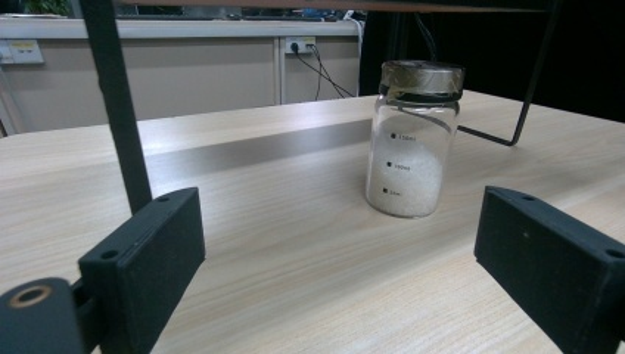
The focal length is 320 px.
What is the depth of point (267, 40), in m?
1.48
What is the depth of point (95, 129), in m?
0.52
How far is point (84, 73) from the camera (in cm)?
123.1
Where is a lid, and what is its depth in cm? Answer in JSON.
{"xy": [417, 80], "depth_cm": 24.9}
